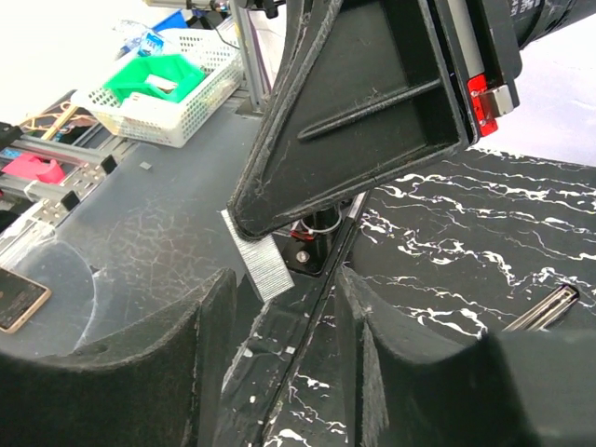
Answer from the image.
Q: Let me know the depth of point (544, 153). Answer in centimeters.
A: I'd estimate 71.2cm.
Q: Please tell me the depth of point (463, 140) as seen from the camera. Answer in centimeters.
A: Roughly 13.3cm from the viewpoint.
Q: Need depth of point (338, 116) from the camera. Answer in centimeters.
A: It's 13.4cm away.
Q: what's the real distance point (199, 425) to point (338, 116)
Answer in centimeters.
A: Around 9.9cm, point to point.
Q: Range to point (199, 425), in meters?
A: That's 0.091m.
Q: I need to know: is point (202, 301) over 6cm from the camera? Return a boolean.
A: True
